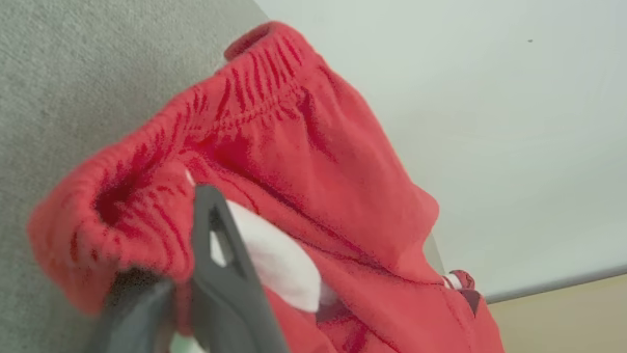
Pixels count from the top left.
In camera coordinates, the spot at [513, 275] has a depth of 134.0 centimeters.
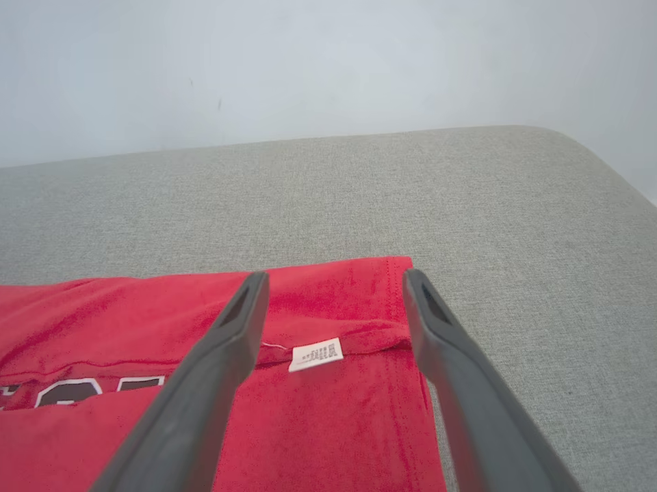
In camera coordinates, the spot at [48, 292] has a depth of 22.8 centimeters.
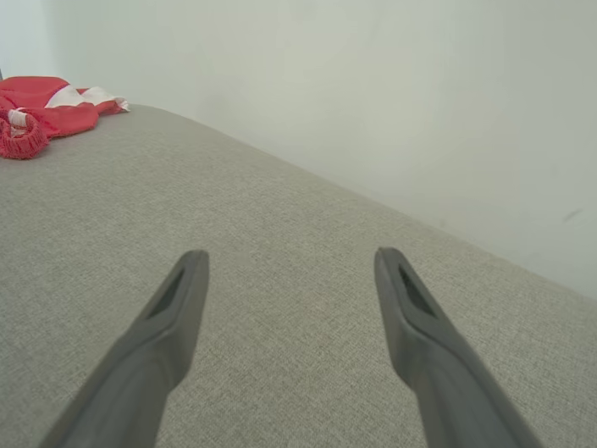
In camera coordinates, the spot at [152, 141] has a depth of 43.9 centimeters.
